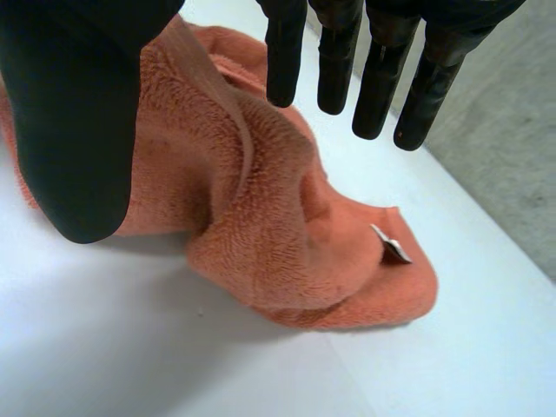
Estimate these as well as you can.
pixel of the small white tag ... 398,250
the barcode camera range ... Not in view.
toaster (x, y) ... Not in frame.
